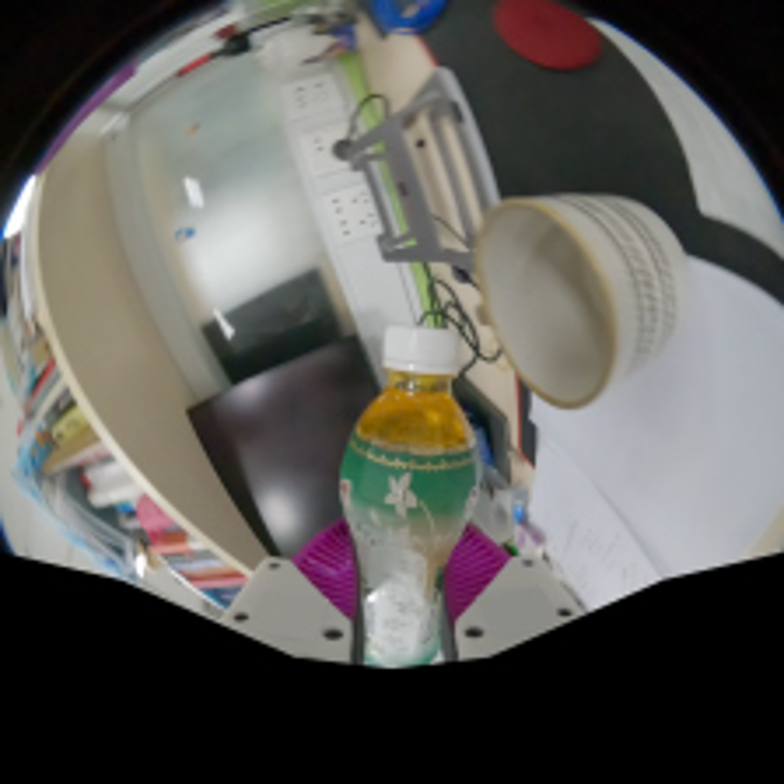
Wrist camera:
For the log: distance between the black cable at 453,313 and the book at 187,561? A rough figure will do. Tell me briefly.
approx 71 cm
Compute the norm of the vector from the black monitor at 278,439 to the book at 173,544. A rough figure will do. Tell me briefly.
Looks like 34 cm.
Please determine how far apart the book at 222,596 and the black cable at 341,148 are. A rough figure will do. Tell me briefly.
The distance is about 95 cm.
